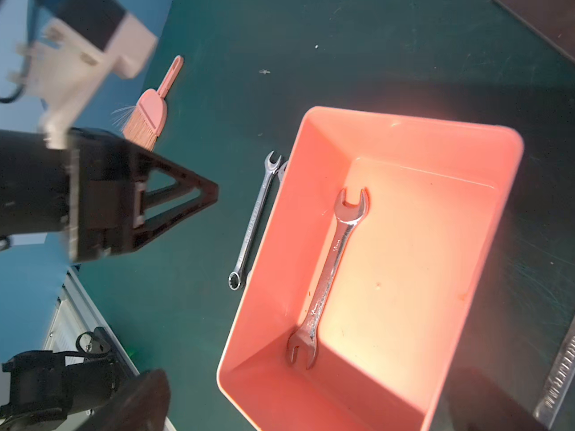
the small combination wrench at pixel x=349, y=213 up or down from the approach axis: down
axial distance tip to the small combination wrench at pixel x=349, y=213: 0.209 m
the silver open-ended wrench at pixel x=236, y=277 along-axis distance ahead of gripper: 0.245 m
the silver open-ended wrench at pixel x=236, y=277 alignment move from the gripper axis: left 0.080 m and down 0.133 m
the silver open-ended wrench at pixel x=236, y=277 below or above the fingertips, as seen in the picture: above
